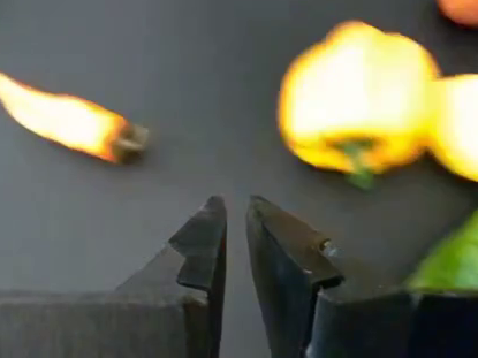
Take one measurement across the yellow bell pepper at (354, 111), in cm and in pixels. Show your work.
True size ≈ 7.7 cm
Opposite edges: (336, 170), (379, 30)
Size in pixels = sqrt((379 - 336)^2 + (170 - 30)^2) = 146 px
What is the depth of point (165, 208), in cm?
25.6
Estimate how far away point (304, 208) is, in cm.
24.1
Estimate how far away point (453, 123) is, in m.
0.21
